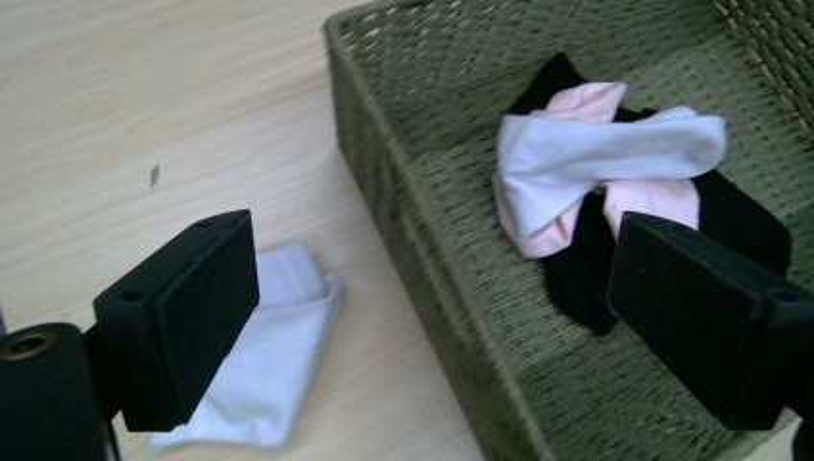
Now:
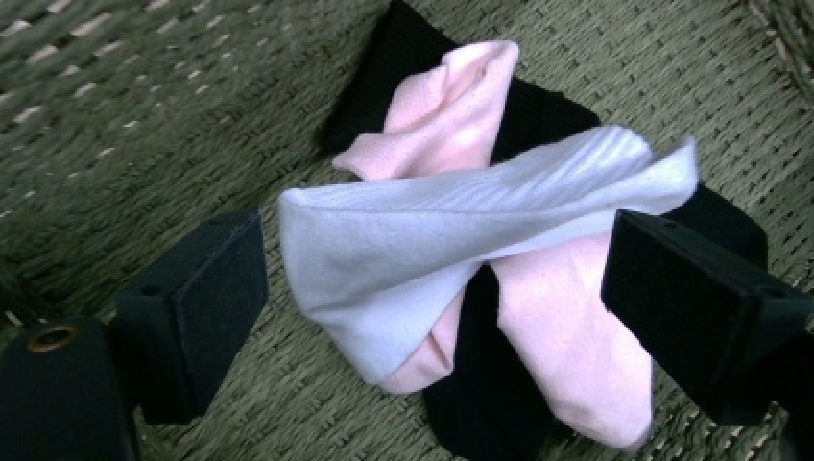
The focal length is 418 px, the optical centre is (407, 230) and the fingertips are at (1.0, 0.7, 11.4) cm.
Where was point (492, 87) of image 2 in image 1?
[609, 100]
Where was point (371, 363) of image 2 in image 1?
[527, 220]
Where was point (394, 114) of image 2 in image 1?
[551, 105]
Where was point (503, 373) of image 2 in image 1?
[599, 261]
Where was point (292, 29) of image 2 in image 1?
[508, 55]
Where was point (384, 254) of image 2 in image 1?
[557, 143]
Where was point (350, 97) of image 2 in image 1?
[525, 97]
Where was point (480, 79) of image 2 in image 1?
[603, 96]
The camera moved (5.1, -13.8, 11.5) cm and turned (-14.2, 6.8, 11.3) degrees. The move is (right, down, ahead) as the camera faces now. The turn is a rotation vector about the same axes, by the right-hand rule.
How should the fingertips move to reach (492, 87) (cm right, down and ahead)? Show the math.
In image 1: (609, 100)
Lens distortion: small
Corrected for the turn = (609, 100) rotated by (14.2, -6.8, -11.3) degrees = (531, -53)
Disparity in y = -53 − 87 = -140 px
Pixels from centre = -53 − 230 = -283 px
Depth = (focal length × move down − pixels from centre × move ahead) / disparity = (418 × (-13.8) − (-283) × 11.5) / (-140) = (-5768.4 − (-3254.5)) / (-140) = -2513.9 / (-140) = 18.0 cm
Right of the camera = (x − centre x) × depth / focal length = (492 − 407) × 18.0 / 418 = 3.7 cm
Down from the camera = (y − centre y) × depth / focal length = (87 − 230) × 18.0 / 418 = -6.2 cm
From the fingertips = (right, down, depth) − fingertips = (3.7, -6.2, 18.0) − (1.0, 0.7, 11.4) = (2.7, -6.9, 6.6) cm
Would the fingertips close on that exact spot? no
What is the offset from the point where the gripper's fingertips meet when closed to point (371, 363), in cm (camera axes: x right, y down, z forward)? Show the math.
In image 1: (527, 220)
Lens distortion: small
Corrected for the turn = (527, 220) rotated by (14.2, -6.8, -11.3) degrees = (464, 96)
Disparity in y = 96 − 363 = -267 px
Pixels from centre = 96 − 230 = -134 px
Depth = (focal length × move down − pixels from centre × move ahead) / disparity = (418 × (-13.8) − (-134) × 11.5) / (-267) = (-5768.4 − (-1541)) / (-267) = -4227.4 / (-267) = 15.8 cm
Right of the camera = (x − centre x) × depth / focal length = (371 − 407) × 15.8 / 418 = -1.4 cm
Down from the camera = (y − centre y) × depth / focal length = (363 − 230) × 15.8 / 418 = 5.0 cm
From the fingertips = (right, down, depth) − fingertips = (-1.4, 5.0, 15.8) − (1.0, 0.7, 11.4) = (-2.4, 4.3, 4.4) cm
Would the fingertips close on that exact spot? no
